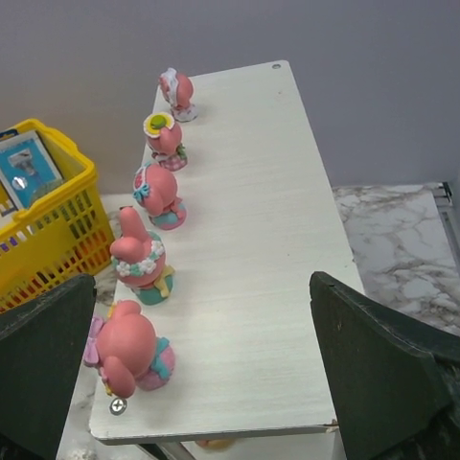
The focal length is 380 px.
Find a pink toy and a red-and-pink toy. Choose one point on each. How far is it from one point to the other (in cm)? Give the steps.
Pink toy: at (156, 187), depth ≈ 32.5 cm
Red-and-pink toy: at (175, 85), depth ≈ 44.7 cm
Difference across the image ≈ 13.6 cm
Depth difference = 44.7 - 32.5 = 12.2 cm
Total distance = √(difference across the image² + depth difference²) = √(13.6² + 12.2²) = 18.3 cm
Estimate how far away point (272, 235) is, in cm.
32.9
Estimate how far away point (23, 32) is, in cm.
71.4
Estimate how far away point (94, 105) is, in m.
0.812
